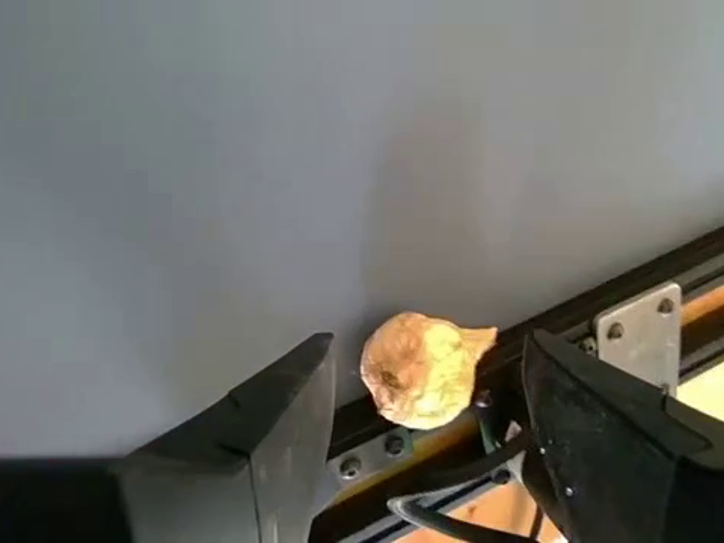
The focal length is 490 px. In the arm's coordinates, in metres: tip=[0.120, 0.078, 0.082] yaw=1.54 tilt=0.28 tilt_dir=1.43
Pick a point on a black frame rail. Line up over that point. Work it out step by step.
Black frame rail: at (691, 258)
Where the gripper would land: (350, 231)
Error right in the picture: about 0.175 m
Error up in the picture: about -0.030 m
Picture right, in the arm's axes = (cos(yaw), sin(yaw)) = (cos(1.54), sin(1.54)) = (0.031, 1.000)
Picture up, in the arm's axes = (-sin(yaw), cos(yaw)) = (-1.000, 0.031)
Move = error right * picture right + error up * picture up = 0.175 * (0.031, 1.000) + (-0.030) * (-1.000, 0.031) = (0.035, 0.174) m
Goal = tip + move = (0.120, 0.078) + (0.035, 0.174) = (0.155, 0.252) m
Distance to move = sqrt(0.035^2 + 0.174^2) = 0.177 m
Lined up already (within 0.02 m)? 0.177 >= 0.02, so no
